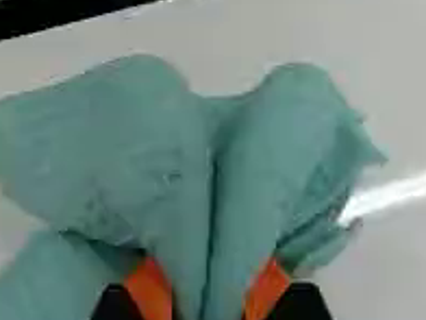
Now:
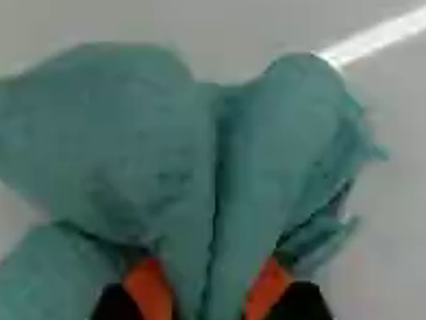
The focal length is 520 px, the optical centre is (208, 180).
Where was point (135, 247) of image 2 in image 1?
moved
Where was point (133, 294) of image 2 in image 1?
moved
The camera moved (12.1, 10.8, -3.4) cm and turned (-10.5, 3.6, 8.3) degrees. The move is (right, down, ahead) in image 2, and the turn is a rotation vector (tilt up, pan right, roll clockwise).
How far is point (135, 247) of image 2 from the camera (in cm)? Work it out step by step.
Match in image 1: it moved, so can't triangulate
Depth ~ 17.7 cm
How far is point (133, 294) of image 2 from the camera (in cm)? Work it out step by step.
Match in image 1: it moved, so can't triangulate
Depth ~ 13.5 cm
